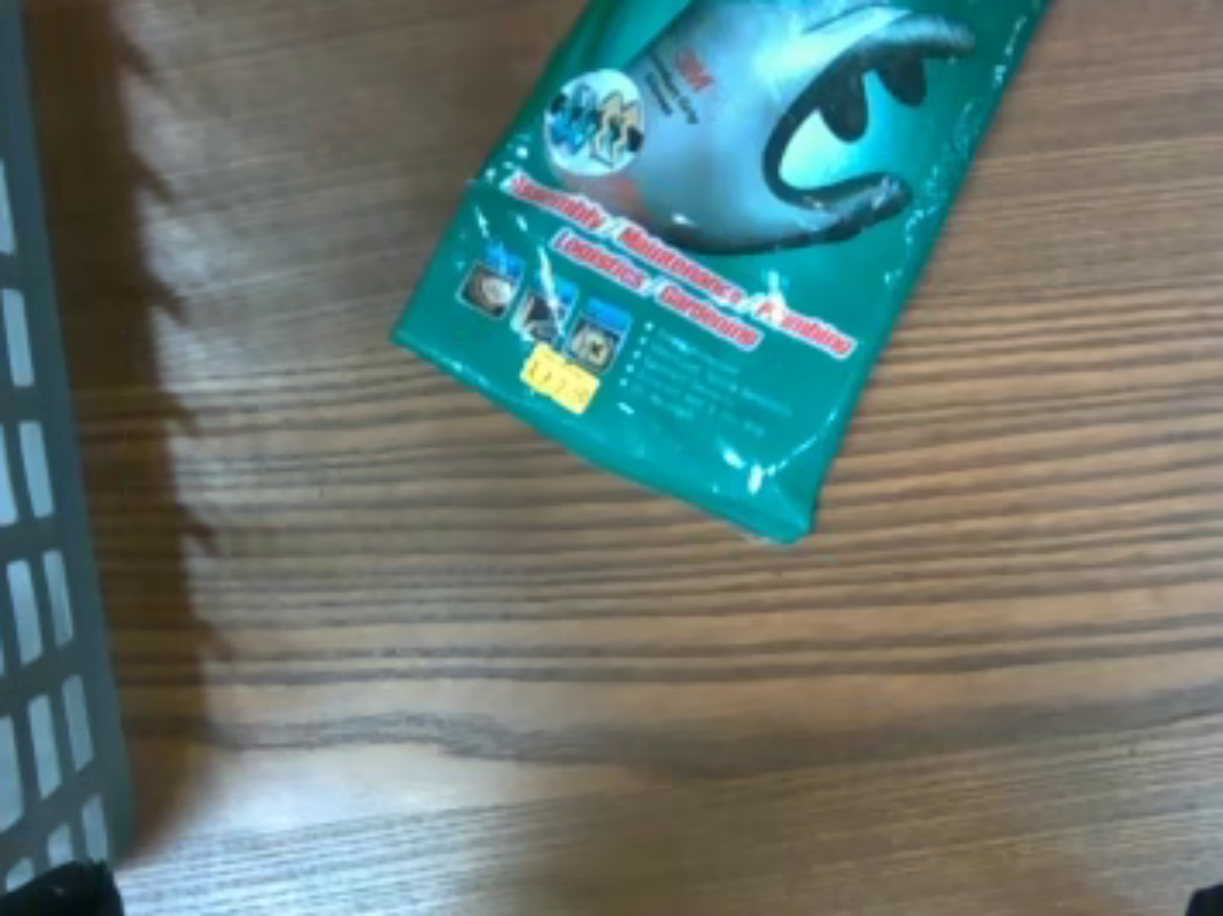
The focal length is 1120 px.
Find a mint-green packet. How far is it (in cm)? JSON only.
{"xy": [676, 266], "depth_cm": 33.5}
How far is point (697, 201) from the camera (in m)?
0.333
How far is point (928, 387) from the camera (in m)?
0.357
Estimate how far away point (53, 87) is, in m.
0.344
